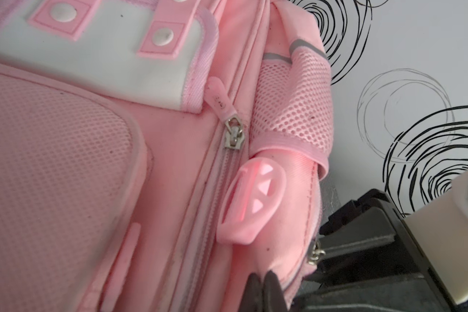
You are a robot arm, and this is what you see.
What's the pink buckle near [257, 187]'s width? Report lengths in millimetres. 24 millimetres
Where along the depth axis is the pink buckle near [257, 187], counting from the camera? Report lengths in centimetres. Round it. It's about 11 centimetres away.
